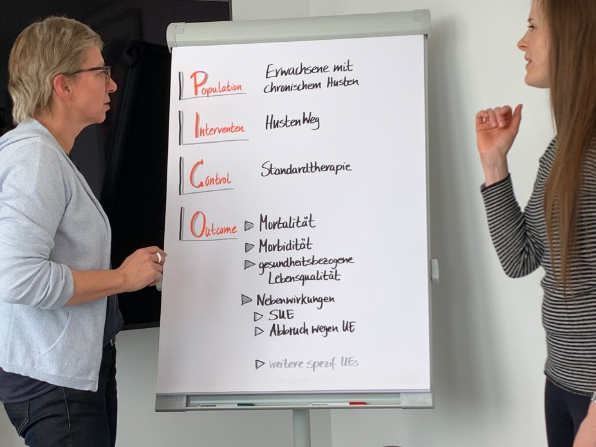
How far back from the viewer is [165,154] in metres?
2.42

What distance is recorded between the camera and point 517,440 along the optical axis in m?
2.20

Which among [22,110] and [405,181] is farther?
[405,181]

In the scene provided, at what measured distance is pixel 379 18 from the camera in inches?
83.7

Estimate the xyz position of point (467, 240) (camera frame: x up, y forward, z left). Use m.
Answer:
(-0.05, 2.32, -0.52)

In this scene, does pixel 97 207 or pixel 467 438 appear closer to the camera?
pixel 97 207

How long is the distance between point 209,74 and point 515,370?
4.03 ft

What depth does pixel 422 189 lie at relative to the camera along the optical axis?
2.01m

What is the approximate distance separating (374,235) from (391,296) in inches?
6.7

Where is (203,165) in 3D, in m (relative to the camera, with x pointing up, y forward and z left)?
(0.16, 2.08, 0.26)

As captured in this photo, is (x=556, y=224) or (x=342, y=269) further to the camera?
(x=342, y=269)

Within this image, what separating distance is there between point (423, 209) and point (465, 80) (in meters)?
0.52

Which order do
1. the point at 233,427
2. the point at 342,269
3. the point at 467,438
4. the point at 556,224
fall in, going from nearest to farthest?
the point at 556,224
the point at 342,269
the point at 467,438
the point at 233,427

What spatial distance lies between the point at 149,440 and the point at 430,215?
1.29 meters

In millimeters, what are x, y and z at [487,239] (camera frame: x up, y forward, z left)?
(-48, 2244, -567)

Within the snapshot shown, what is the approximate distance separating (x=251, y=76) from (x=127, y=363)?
1.14m

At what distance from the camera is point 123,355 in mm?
2620

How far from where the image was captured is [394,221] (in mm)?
2016

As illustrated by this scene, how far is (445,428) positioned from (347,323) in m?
0.69

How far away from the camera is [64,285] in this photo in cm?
149

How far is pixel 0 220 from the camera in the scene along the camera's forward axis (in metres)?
1.47

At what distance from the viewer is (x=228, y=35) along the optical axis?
2163 mm

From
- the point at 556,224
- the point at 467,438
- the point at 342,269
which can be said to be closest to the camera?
the point at 556,224
